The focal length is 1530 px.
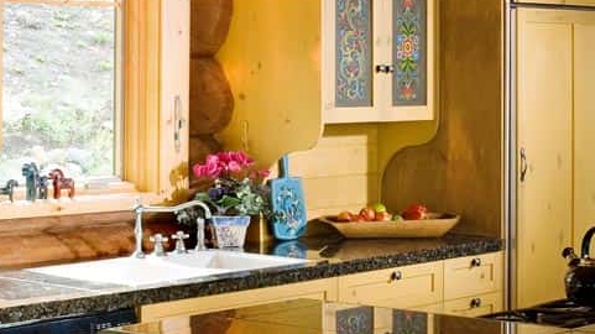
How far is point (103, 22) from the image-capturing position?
5484 mm

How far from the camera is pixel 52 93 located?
5323 millimetres

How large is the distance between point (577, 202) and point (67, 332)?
8.92ft

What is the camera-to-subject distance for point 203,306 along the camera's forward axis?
4.73m

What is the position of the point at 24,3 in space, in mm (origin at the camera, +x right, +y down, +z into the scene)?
(-925, -555, 5197)

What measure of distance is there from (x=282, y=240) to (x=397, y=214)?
660 mm

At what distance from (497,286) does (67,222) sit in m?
1.76

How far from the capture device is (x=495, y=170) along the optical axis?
6.04 metres

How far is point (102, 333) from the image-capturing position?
3263mm

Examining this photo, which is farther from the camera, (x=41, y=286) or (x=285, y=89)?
(x=285, y=89)

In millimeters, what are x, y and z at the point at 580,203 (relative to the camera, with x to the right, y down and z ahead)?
(1196, 154, 6423)

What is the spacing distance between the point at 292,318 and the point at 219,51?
2.66 metres

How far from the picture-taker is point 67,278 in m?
4.84

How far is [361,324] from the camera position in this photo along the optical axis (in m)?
3.27

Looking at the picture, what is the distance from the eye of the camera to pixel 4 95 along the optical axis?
17.1ft

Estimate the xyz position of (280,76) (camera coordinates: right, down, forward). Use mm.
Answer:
(-65, -341, 5737)

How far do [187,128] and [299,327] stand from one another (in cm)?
247

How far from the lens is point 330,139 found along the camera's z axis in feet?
20.1

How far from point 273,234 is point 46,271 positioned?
1.13 metres
